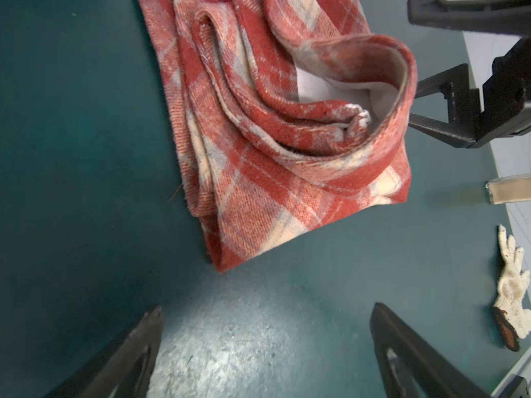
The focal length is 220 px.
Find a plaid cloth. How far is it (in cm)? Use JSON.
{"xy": [283, 163], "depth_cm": 13.7}
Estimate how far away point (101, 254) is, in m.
0.121
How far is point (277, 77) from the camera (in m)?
0.163
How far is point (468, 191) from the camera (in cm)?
39.3
